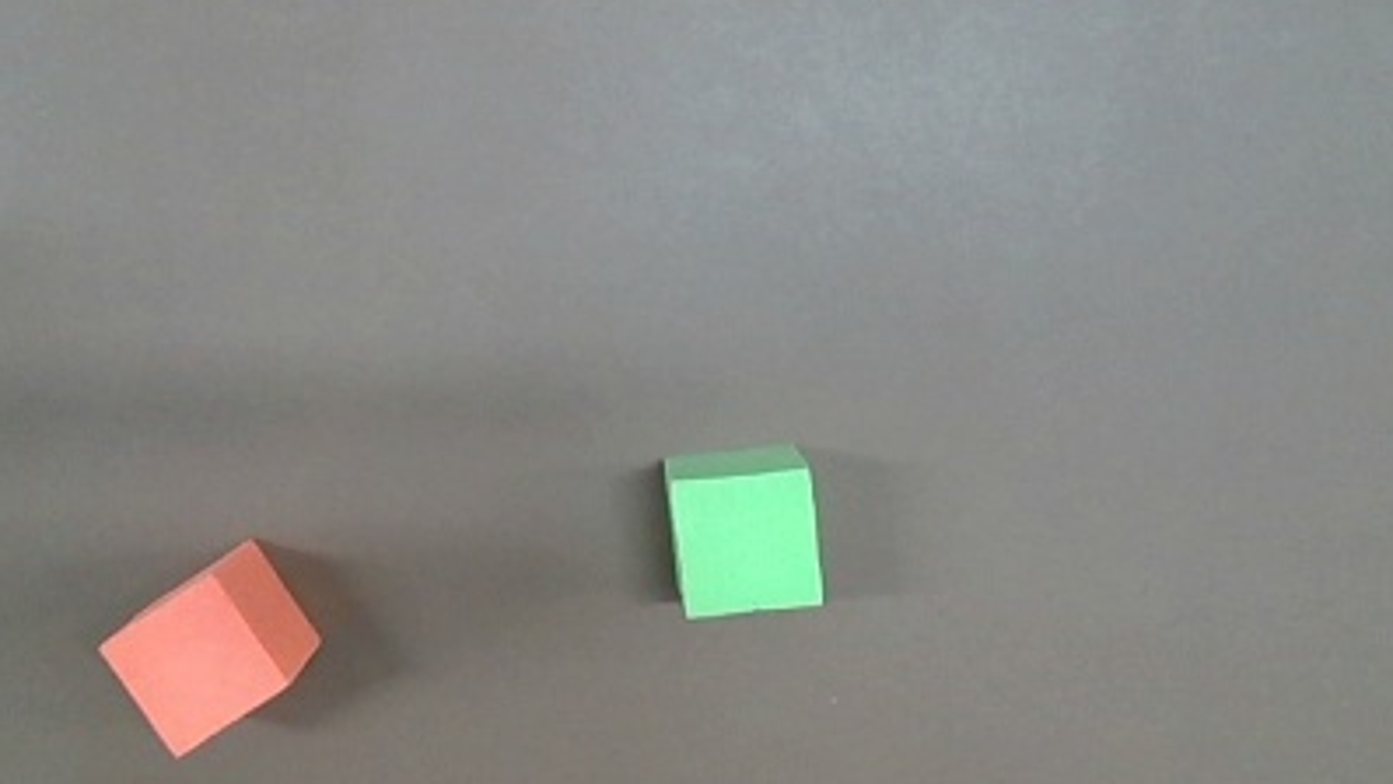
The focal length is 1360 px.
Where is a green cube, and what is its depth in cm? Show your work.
Pixel: (747, 519)
Edges: (672, 539), (812, 524)
Size in pixels = sqrt((812 - 672)^2 + (539 - 524)^2) = 141 px
True size ≈ 5.8 cm
Distance = focal length * true size / size in pixels = 1360 * 5.8 / 141 = 55.9 cm
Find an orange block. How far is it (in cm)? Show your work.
Pixel: (225, 642)
Edges: (138, 702), (292, 597)
Size in pixels = sqrt((292 - 138)^2 + (702 - 597)^2) = 186 px
True size ≈ 7.7 cm
Distance = focal length * true size / size in pixels = 1360 * 7.7 / 186 = 56.3 cm
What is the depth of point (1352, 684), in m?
0.631
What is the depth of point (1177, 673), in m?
0.631
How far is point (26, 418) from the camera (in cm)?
62.3
